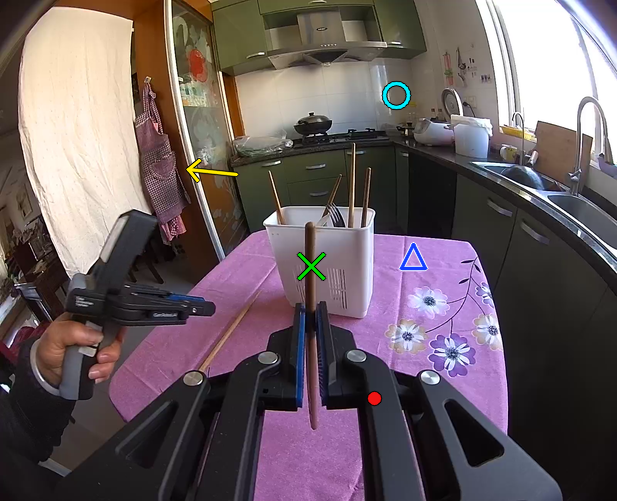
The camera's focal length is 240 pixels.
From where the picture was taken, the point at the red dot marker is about 0.057m away.
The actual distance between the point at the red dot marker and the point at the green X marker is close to 0.074m.
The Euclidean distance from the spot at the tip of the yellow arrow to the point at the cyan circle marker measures 1.973m.
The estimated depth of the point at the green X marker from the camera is 0.120m.
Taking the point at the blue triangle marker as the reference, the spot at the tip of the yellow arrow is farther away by 0.708m.
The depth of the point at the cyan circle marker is 1.802m.
